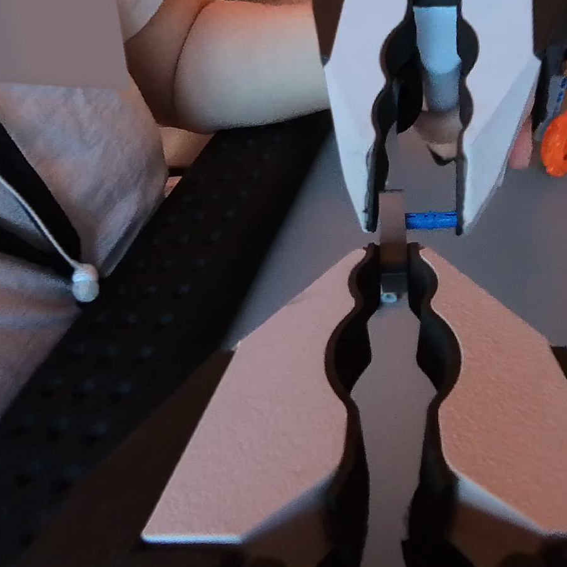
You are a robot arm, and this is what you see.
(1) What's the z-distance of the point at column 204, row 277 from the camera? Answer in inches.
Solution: 12.3
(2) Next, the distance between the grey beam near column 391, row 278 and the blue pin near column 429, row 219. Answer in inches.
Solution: 0.9
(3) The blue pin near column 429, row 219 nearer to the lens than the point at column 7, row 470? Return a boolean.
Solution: true
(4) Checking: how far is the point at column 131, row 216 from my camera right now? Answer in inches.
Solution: 14.1
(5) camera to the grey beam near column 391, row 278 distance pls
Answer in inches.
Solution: 5.6
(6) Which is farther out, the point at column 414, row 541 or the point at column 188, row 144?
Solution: point at column 188, row 144
